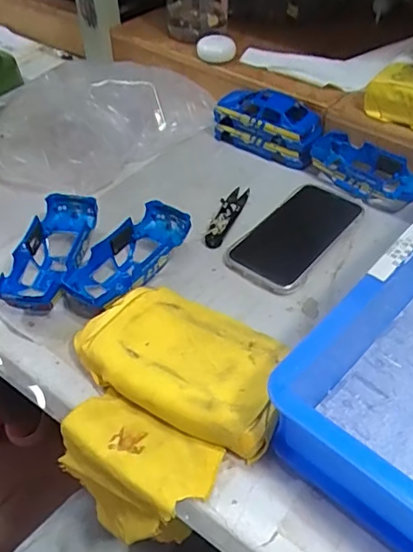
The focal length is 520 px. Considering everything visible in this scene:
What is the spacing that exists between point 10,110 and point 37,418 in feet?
1.983

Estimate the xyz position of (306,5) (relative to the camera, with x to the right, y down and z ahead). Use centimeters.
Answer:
(14.7, -39.1, 76.7)

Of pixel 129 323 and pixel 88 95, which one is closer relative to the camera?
pixel 129 323

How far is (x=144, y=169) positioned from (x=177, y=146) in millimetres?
63

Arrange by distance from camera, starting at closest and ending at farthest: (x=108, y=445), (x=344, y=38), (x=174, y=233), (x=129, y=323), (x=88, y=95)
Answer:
(x=108, y=445) < (x=129, y=323) < (x=174, y=233) < (x=88, y=95) < (x=344, y=38)

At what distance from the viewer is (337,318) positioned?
353 mm

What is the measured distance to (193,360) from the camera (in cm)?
39.8

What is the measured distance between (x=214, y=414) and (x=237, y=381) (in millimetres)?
35

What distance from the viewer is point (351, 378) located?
400 millimetres

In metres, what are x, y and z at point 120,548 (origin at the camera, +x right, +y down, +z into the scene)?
(-0.089, 0.282, 0.526)

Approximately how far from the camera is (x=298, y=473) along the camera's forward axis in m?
0.355

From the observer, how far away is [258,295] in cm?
48.0

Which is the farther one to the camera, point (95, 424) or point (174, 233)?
point (174, 233)

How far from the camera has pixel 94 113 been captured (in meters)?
0.588

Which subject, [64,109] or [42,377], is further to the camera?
[64,109]

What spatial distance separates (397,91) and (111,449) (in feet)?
1.515

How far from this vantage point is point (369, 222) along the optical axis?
21.39 inches

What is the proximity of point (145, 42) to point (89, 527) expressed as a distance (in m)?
0.613

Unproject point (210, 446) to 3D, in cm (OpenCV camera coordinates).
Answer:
(0.3, 12.2, 36.4)

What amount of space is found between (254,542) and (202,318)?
169mm

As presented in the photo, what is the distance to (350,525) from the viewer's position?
333 mm

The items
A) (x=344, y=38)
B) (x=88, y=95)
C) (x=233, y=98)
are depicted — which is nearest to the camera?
(x=88, y=95)

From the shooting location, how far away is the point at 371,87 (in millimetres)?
577
